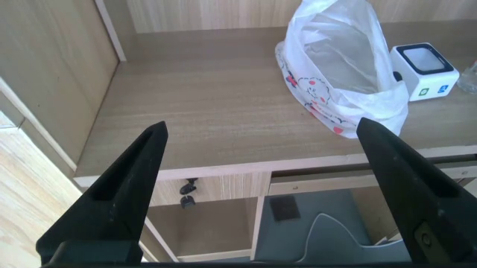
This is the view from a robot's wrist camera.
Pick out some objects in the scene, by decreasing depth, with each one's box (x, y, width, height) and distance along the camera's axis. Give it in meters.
white plastic bag: [275, 0, 134, 138]; 0.593 m
white smartwatch box: [390, 43, 69, 58]; 0.475 m

